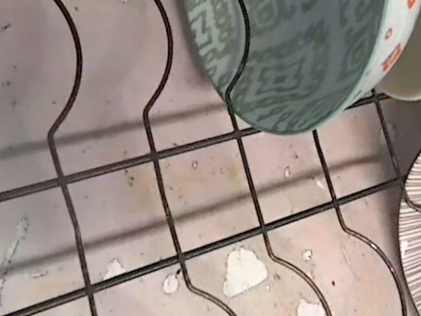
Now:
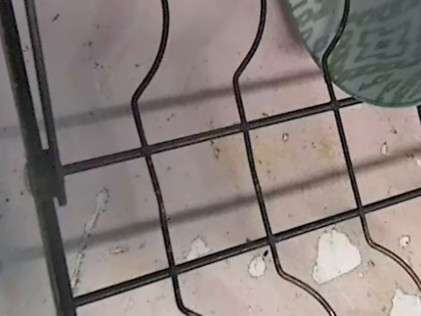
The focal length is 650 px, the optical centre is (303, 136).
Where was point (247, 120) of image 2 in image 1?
[157, 150]
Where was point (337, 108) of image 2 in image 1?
[239, 137]
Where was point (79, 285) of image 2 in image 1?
[0, 308]
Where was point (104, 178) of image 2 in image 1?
[23, 207]
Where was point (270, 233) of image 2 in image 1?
[181, 252]
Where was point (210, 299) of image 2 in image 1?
[126, 315]
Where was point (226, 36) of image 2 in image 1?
[136, 74]
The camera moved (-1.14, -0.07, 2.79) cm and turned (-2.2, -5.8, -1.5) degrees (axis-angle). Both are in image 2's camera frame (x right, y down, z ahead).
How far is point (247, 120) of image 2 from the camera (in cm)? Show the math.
Same point in image 1: (157, 150)
Lens distortion: small
Without the rotation = (157, 150) rotated by (2.2, 5.8, 1.5) degrees = (225, 122)
Parallax in x = 225 − 247 = -22 px
Pixels from centre = 225 − 303 = -78 px
Depth = (focal length × move right − pixels from centre × move ahead) ÷ parallax = (650 × (-1.14) − (-78) × 2.79) ÷ (-22) = (-741 − (-217.62)) ÷ (-22) = -523.38 ÷ (-22) = 23.8 cm
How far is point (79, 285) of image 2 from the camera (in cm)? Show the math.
Same point in image 1: (0, 308)
Lens distortion: small, but non-square pixels can throw off triangulation
Depth by eye ≈ 22.0 cm
